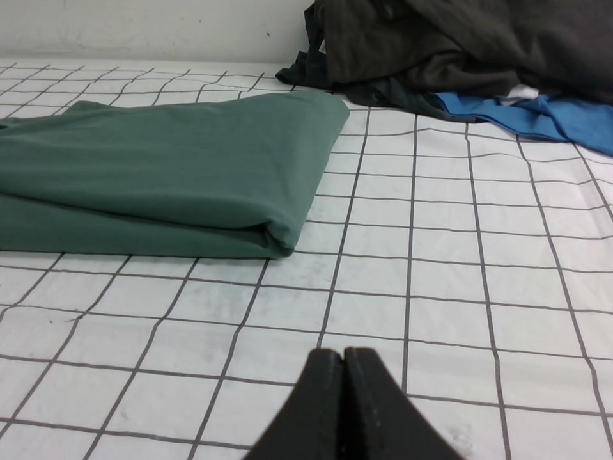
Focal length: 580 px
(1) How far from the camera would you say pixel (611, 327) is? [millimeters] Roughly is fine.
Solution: Around 326 millimetres.
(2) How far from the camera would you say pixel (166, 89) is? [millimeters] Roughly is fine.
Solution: Around 684 millimetres.
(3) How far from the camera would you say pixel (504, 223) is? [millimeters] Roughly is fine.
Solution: Around 419 millimetres.
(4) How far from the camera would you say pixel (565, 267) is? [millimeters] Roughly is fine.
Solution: Around 374 millimetres.
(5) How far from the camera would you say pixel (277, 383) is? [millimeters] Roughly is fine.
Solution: Around 306 millimetres.
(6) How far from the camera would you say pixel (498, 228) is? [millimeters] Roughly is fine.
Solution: Around 413 millimetres.
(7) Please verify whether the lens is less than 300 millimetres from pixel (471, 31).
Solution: no
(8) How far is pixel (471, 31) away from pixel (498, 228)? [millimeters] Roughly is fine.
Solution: It comes to 235 millimetres.
